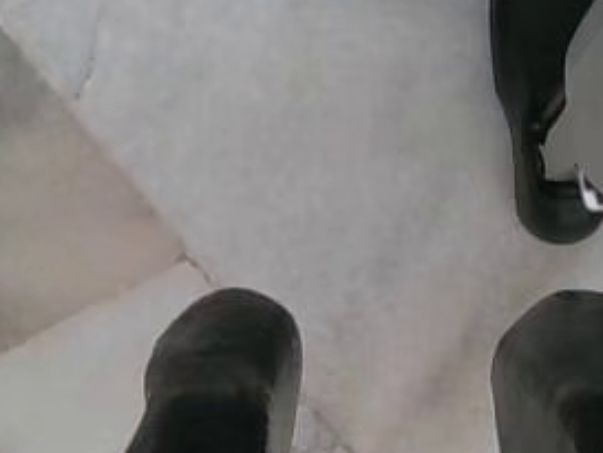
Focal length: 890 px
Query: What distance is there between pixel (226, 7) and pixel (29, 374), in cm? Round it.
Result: Roughly 28 cm.
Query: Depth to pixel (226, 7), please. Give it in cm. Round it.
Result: Roughly 57 cm.
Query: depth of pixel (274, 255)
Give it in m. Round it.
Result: Roughly 0.59 m.
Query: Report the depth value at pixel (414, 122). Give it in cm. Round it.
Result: Roughly 57 cm.
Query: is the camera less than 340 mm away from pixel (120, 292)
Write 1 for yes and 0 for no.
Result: 0
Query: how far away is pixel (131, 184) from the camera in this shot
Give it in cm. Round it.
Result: Roughly 59 cm.
